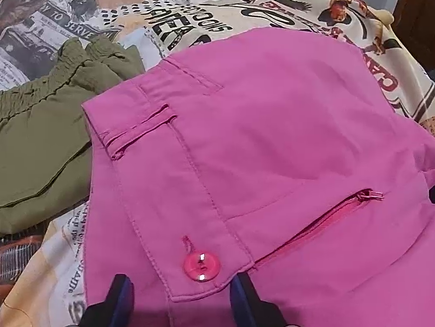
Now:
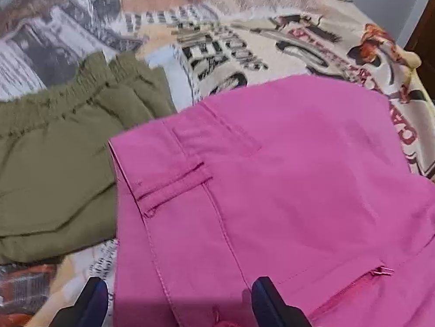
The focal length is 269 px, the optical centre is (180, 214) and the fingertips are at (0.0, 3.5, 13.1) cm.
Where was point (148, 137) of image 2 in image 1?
[116, 95]
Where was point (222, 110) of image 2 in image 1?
[184, 62]
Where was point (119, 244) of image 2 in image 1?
[92, 192]
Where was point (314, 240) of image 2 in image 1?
[288, 164]
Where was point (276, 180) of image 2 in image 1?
[242, 113]
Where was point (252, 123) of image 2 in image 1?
[213, 68]
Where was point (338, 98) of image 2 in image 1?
[302, 43]
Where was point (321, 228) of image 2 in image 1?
[294, 152]
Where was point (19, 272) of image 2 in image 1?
[7, 245]
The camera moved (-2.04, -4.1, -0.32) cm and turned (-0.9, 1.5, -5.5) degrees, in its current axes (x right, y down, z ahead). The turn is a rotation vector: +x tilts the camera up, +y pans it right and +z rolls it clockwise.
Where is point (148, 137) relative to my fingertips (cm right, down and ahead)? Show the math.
In image 1: (116, 95)
Lens distortion: too large to triangulate
Depth ≈ 18.1 cm
Right of the camera ≈ -2.2 cm
Down from the camera ≈ -5.4 cm
From the fingertips = (right, down, depth) - fingertips = (-2.2, -5.4, 18.1) - (0.0, 3.5, 13.1) = (-2.2, -8.9, 5.0) cm
Would closing now pinch that exact spot? no
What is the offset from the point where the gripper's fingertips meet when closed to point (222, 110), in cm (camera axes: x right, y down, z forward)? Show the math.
In image 1: (184, 62)
Lens distortion: too large to triangulate
Depth ≈ 18.2 cm
Right of the camera ≈ 3.0 cm
Down from the camera ≈ -7.5 cm
From the fingertips = (right, down, depth) - fingertips = (3.0, -7.5, 18.2) - (0.0, 3.5, 13.1) = (3.0, -11.0, 5.1) cm
Would closing now pinch that exact spot? no
